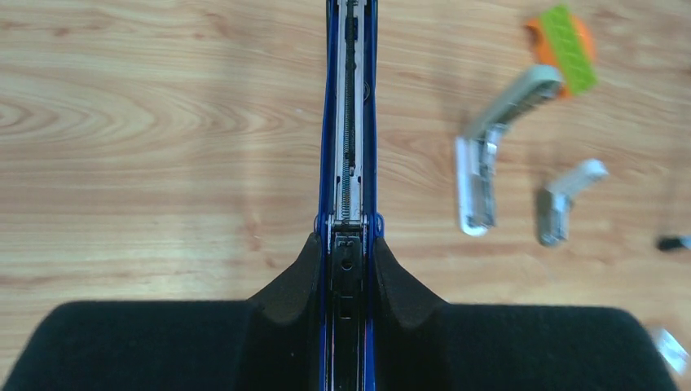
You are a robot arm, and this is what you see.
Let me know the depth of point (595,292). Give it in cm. The depth is 43.3 centimetres.
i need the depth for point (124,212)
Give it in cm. Maybe 27.9 centimetres.
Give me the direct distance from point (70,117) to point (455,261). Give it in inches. The distance is about 14.4 inches.
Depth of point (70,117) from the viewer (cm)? It's 26.7 centimetres away.
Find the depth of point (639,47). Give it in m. Its depth is about 0.455 metres.
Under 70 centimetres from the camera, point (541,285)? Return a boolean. True
